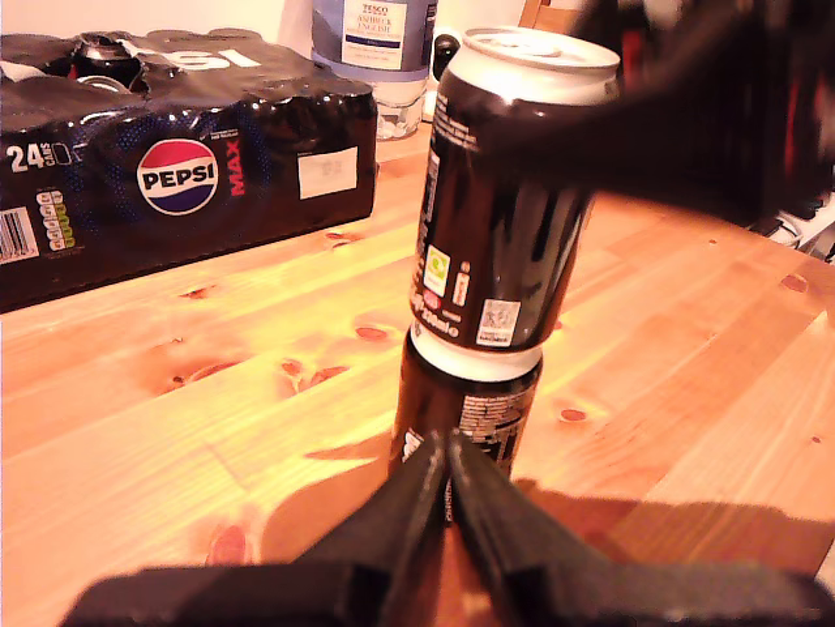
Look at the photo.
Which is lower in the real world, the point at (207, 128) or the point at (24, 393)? point at (24, 393)
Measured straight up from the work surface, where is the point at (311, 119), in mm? 101
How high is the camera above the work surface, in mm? 261
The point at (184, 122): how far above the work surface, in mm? 109
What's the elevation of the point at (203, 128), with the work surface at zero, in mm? 103
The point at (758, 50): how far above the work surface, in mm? 241
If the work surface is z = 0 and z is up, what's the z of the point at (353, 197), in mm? 25
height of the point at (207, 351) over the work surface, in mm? 0
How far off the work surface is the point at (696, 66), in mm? 234
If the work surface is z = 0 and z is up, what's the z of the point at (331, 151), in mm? 72
